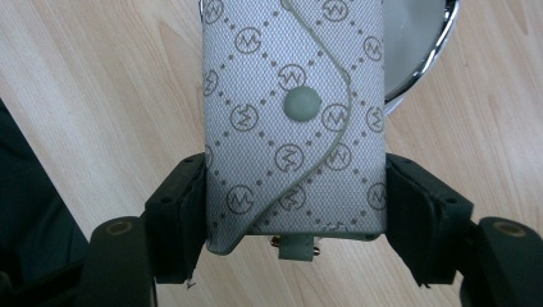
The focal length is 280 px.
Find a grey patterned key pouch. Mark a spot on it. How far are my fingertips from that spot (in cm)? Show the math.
Where the fingertips would meet: pixel (293, 169), depth ≈ 11.2 cm
Grey patterned key pouch: pixel (295, 67), depth ≈ 7.3 cm
Forward = object depth − fingertip depth = 7.3 − 11.2 = -3.9 cm
Right of the fingertips ≈ -0.2 cm
Down from the fingertips ≈ -2.9 cm
Straight-line distance = √(forward² + right² + down²) = √((-3.9)² + (-0.2)² + (-2.9)²) = 4.9 cm
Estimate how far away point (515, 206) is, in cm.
25.6
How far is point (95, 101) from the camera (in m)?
0.209
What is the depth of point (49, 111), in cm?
20.6
